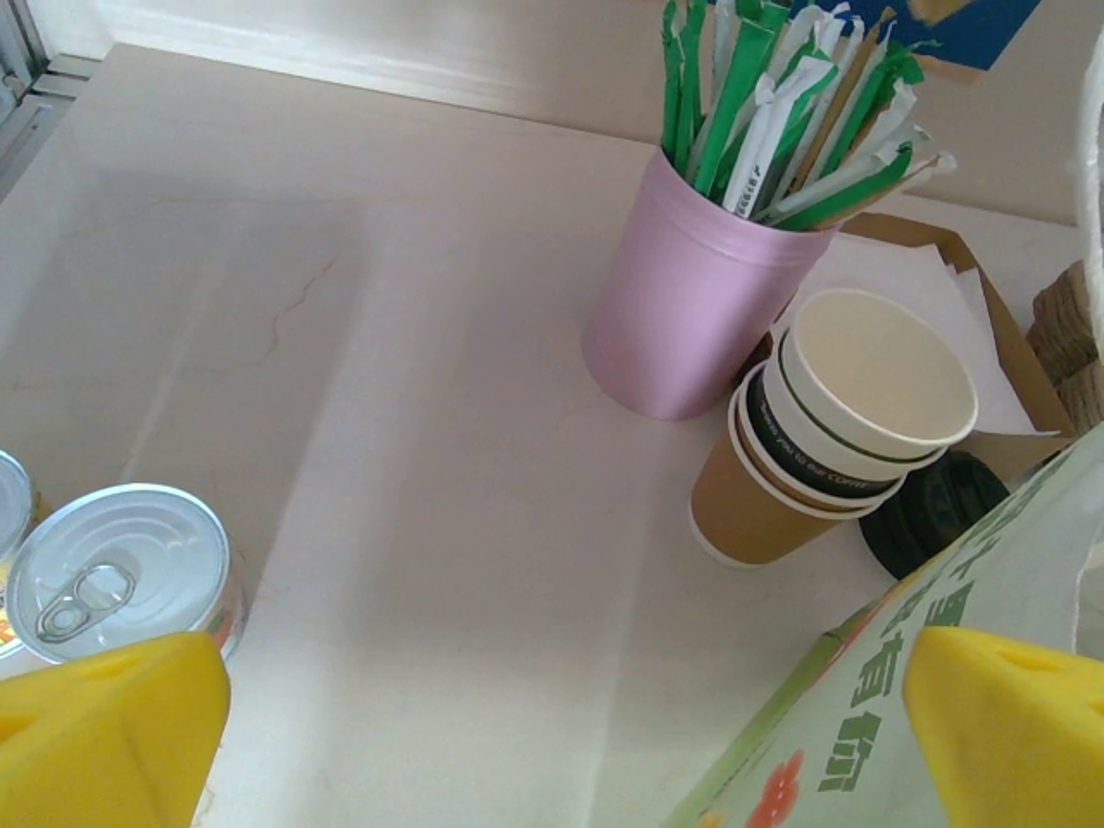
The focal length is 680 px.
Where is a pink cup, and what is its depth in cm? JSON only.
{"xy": [699, 283], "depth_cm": 35.7}
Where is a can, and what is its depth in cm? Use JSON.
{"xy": [125, 568], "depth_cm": 26.2}
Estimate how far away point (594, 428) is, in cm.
42.8
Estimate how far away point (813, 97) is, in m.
0.283
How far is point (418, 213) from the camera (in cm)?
50.9
